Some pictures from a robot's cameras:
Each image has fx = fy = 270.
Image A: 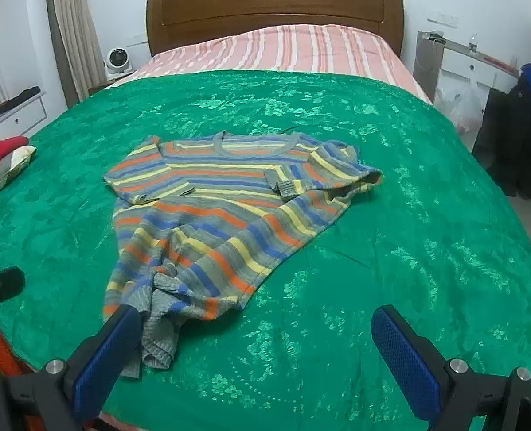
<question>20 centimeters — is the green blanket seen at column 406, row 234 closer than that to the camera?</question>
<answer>no</answer>
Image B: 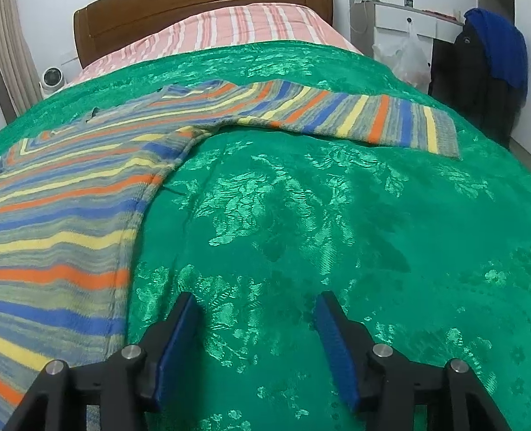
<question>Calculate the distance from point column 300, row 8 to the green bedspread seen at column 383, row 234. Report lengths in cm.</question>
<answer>The distance is about 162.4 centimeters.</answer>
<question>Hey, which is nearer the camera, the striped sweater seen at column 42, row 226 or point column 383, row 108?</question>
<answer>It's the striped sweater seen at column 42, row 226.</answer>
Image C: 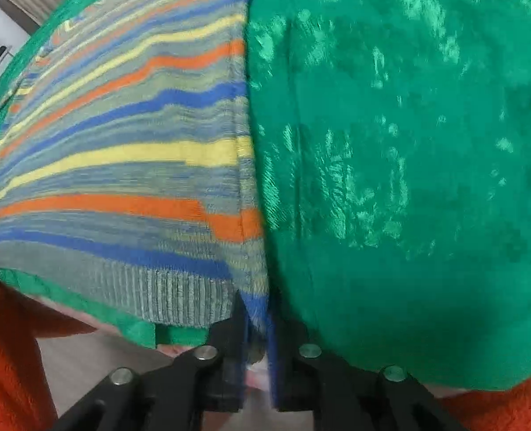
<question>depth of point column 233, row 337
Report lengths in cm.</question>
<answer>It's about 8.5 centimeters away.</answer>
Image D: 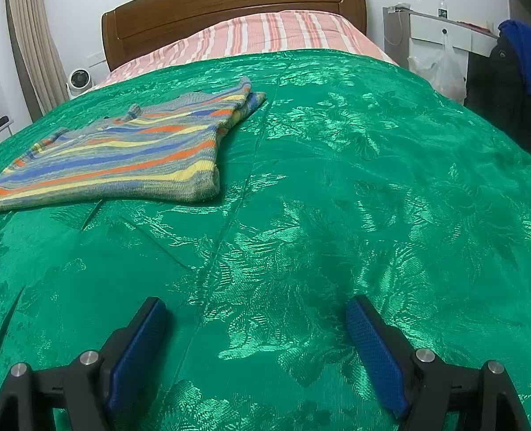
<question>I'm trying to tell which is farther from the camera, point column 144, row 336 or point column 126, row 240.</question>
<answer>Point column 126, row 240 is further away.</answer>
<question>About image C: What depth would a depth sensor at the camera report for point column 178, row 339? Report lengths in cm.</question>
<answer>Its depth is about 11.5 centimeters.</answer>
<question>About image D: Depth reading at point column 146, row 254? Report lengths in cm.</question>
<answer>Looks like 12.8 centimeters.</answer>
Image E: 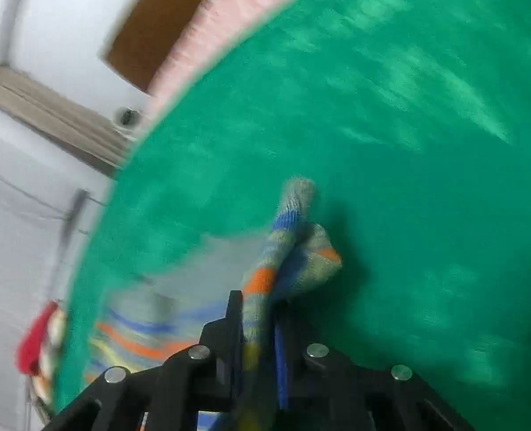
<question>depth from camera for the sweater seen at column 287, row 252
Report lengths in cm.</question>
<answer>Around 11.3 centimeters.</answer>
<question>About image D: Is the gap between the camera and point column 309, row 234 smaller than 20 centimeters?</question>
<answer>yes</answer>
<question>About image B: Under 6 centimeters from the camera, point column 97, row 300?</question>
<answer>no</answer>
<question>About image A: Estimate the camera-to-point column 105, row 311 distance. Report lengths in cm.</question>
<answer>Estimated at 23.7 centimeters.</answer>
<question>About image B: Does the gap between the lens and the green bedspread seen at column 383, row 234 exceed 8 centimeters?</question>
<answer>yes</answer>
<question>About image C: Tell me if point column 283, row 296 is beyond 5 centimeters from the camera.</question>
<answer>yes</answer>
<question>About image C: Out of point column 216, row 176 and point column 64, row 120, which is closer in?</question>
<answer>Point column 216, row 176, it seems.</answer>
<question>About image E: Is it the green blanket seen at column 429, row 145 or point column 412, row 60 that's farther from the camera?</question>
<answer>Point column 412, row 60 is the farther one.</answer>
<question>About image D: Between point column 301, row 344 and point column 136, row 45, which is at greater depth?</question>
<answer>Point column 136, row 45 is more distant.</answer>
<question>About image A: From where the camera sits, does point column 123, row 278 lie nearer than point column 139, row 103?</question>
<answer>yes</answer>
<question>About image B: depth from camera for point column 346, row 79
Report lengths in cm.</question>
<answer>Roughly 37.0 centimeters.</answer>
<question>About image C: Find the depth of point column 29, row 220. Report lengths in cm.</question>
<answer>Roughly 14.4 centimeters from the viewpoint.</answer>
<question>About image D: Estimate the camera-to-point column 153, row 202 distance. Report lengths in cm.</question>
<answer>Estimated at 16.3 centimeters.</answer>
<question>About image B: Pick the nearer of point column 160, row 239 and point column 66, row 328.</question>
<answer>The nearer one is point column 66, row 328.</answer>
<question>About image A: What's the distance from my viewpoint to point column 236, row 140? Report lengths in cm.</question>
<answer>Its depth is about 56.0 centimeters.</answer>
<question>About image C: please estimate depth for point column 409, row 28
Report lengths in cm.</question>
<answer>About 9.7 centimeters.</answer>
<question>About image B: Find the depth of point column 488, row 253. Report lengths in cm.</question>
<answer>The depth is 11.5 centimeters.</answer>
